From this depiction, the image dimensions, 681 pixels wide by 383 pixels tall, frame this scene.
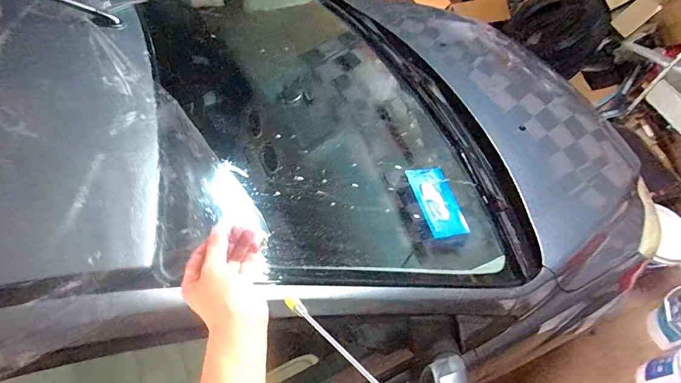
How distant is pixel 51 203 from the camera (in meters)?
0.547

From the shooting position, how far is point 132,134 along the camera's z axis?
2.127 feet

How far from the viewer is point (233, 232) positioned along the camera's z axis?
461 millimetres

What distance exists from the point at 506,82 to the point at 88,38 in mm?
2130

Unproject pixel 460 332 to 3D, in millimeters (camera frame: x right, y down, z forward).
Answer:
(288, 337, 954)

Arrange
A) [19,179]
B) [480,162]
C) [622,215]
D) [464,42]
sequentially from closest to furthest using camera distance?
[19,179]
[480,162]
[622,215]
[464,42]

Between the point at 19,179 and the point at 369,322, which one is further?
the point at 369,322

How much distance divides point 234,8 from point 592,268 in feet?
6.648

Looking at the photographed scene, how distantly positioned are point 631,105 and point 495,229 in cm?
189.4

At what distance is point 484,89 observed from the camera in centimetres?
248.0

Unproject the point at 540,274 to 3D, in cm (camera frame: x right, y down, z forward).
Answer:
(54.4, 22.5, 108.2)

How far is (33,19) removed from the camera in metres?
0.745

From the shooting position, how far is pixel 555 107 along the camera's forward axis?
205.2 centimetres

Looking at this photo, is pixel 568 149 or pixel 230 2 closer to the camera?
pixel 230 2

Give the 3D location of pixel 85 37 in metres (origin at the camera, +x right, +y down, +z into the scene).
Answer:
(-0.482, -0.290, 0.753)

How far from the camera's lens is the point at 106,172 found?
1.961 ft

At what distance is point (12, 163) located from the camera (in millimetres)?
563

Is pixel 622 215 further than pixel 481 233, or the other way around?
pixel 622 215

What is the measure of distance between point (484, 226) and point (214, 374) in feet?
2.914

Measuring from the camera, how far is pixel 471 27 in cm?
228.6

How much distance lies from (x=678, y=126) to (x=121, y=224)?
104.10 inches

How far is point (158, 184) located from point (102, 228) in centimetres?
10.2

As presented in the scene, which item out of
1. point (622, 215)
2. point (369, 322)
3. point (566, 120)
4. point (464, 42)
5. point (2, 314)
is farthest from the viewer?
point (464, 42)
